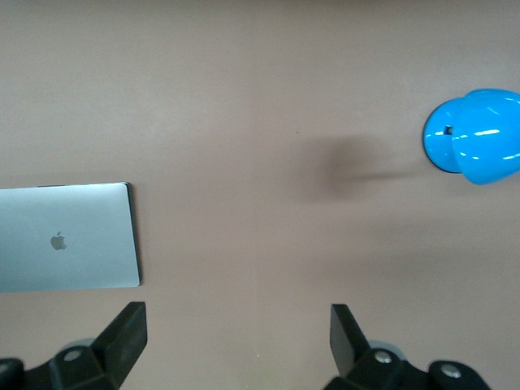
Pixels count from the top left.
Query: how much distance between gripper fingers and the blue lamp
Use m.
Result: 0.354 metres
